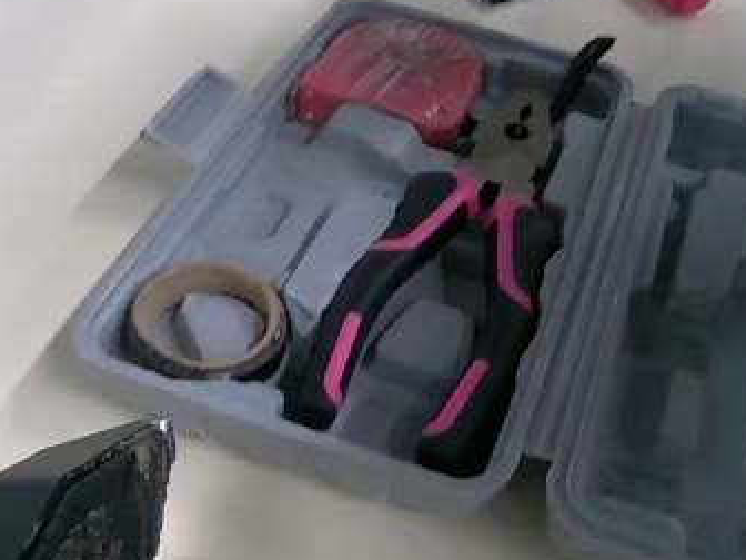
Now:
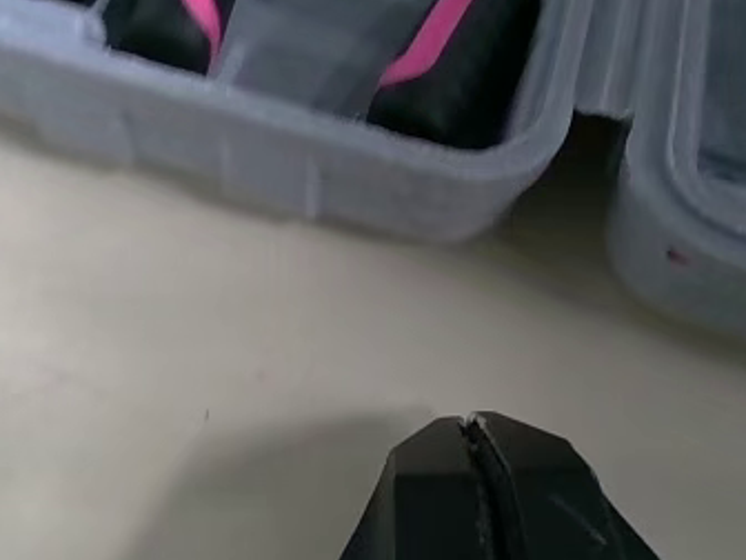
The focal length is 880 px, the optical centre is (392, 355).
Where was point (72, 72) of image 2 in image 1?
[272, 434]
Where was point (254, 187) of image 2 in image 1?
[356, 485]
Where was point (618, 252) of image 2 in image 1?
[547, 528]
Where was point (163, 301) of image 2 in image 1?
[306, 545]
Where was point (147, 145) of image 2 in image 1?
[302, 461]
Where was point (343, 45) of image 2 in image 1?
[407, 404]
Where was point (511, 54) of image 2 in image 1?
[496, 416]
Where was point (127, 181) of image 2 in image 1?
[291, 477]
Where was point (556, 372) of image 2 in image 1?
out of view
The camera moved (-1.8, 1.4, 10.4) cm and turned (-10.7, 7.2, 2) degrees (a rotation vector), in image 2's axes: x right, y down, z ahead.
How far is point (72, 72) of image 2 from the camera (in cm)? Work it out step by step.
Match in image 1: (272, 434)
Lens distortion: small
With the camera's turn undone = (272, 434) rotated by (10.7, -7.2, -2) degrees = (156, 275)
Parallax in y = 275 - 72 = 203 px
Pixels from centre = 275 - 355 = -80 px
Depth = (focal length · move down - pixels from centre · move ahead) / parallax = (880 · 1.4 - (-80) · 10.4) / 203 = (1232 - (-832)) / 203 = 2064 / 203 = 10.2 cm
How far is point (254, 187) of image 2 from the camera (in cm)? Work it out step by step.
Match in image 1: (356, 485)
Lens distortion: small
With the camera's turn undone = (356, 485) rotated by (10.7, -7.2, -2) degrees = (246, 323)
Parallax in y = 323 - 187 = 136 px
Pixels from centre = 323 - 355 = -32 px
Depth = (focal length · move down - pixels from centre · move ahead) / parallax = (880 · 1.4 - (-32) · 10.4) / 136 = (1232 - (-332.8)) / 136 = 1564.8 / 136 = 11.5 cm
